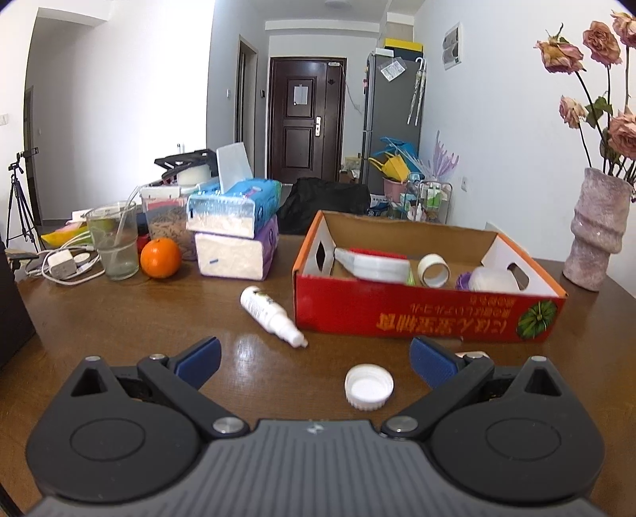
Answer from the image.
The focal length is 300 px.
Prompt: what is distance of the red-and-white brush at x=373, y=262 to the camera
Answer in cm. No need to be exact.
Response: Estimated at 26cm.

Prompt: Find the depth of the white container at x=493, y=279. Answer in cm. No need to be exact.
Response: The camera is 33cm from the white container at x=493, y=279.

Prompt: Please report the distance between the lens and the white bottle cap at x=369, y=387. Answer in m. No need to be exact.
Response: 0.24m.

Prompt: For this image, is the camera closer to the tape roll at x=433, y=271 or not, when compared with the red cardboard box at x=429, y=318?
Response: no

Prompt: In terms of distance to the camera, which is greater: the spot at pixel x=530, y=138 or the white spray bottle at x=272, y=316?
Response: The spot at pixel x=530, y=138 is deeper.

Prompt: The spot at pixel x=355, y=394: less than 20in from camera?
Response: yes

